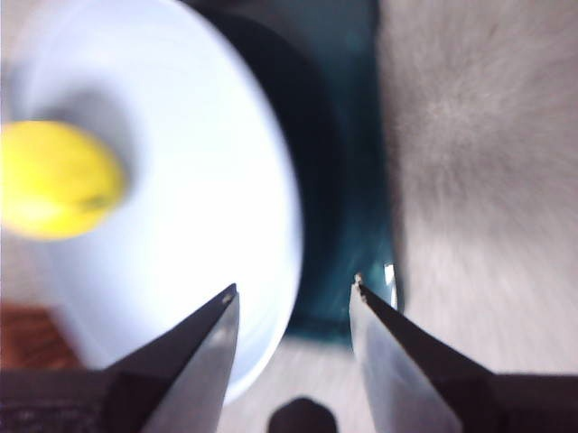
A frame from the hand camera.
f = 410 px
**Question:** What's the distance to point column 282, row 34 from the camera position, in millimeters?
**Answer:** 153 mm.

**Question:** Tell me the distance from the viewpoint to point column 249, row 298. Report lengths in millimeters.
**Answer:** 189 mm.

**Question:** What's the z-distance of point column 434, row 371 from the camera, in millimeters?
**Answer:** 80 mm.

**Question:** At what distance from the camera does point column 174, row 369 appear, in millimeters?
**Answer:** 80 mm.

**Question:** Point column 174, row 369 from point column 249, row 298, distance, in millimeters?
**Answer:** 109 mm.

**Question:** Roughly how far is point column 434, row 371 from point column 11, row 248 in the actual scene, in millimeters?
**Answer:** 350 mm.

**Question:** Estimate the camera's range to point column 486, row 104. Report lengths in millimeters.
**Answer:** 128 mm.

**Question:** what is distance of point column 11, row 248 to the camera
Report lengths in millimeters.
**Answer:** 323 mm.

